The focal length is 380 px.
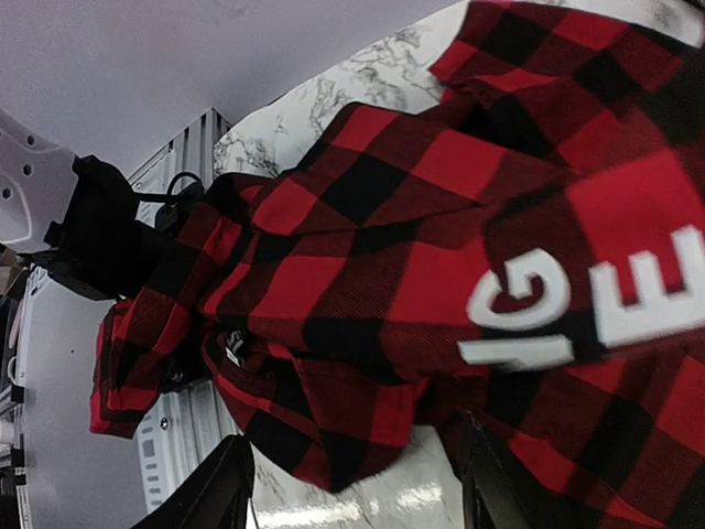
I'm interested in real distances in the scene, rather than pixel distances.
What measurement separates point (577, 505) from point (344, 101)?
32.8 centimetres

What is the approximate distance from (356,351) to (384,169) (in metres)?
0.10

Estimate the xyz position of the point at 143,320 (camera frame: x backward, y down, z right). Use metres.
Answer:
(-0.216, 0.037, -0.126)

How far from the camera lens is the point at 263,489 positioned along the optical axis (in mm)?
213

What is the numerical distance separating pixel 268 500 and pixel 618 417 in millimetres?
208

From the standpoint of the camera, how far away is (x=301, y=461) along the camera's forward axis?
7.51 inches

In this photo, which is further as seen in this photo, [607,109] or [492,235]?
[607,109]

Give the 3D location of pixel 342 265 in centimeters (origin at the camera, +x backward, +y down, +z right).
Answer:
(-17.4, 0.1, -0.1)

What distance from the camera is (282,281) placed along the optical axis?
18.7 centimetres

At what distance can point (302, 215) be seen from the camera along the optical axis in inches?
8.17

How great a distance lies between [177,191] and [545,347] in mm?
385

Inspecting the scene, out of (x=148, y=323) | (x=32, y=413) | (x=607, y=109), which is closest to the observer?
(x=607, y=109)

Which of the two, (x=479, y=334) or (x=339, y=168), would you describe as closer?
(x=479, y=334)

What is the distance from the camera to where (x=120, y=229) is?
0.22 meters

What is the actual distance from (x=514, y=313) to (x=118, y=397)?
245 mm

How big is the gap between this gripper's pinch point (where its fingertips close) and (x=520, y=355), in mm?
59

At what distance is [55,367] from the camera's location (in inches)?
16.00

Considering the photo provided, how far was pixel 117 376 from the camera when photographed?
0.704ft

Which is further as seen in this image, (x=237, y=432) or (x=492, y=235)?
(x=237, y=432)

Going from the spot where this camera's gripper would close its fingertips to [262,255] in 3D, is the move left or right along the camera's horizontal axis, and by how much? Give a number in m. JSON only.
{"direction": "left", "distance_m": 0.048}

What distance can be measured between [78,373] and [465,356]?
0.45 m

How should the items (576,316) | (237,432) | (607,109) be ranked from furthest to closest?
(237,432) → (607,109) → (576,316)

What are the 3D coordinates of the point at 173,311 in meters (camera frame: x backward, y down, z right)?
(-0.223, 0.031, -0.108)

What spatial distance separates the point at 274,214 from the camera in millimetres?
221

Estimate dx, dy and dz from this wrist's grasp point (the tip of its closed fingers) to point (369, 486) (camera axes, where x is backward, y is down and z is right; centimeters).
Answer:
(-9.3, 7.3, 1.3)

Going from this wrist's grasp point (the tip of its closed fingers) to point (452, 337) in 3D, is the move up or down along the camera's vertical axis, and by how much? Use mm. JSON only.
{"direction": "up", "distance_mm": 27}

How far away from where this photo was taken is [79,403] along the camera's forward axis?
349mm
